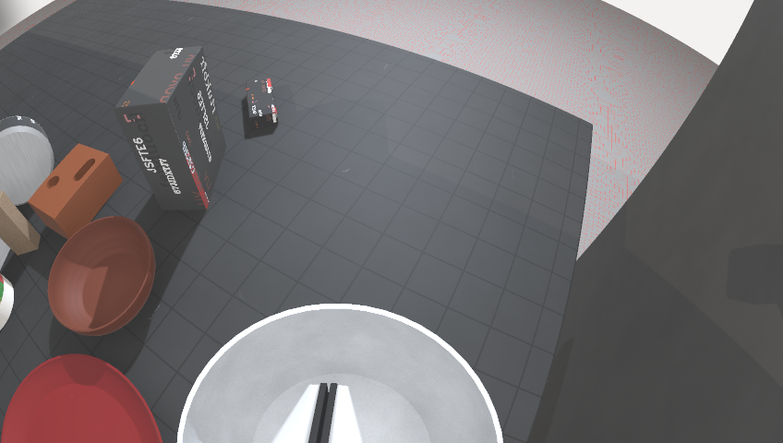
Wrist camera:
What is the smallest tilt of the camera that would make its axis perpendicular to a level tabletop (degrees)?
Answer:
37
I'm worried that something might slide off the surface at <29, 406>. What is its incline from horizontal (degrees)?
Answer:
23
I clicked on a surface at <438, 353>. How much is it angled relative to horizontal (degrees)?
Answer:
87
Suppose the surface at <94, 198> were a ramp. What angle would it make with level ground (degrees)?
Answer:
90
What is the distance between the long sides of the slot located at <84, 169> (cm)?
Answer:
1
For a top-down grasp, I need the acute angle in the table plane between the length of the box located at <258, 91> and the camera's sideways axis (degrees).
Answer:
71
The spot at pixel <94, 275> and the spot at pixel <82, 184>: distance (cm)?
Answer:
8
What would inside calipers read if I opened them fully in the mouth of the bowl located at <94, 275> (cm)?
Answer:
9
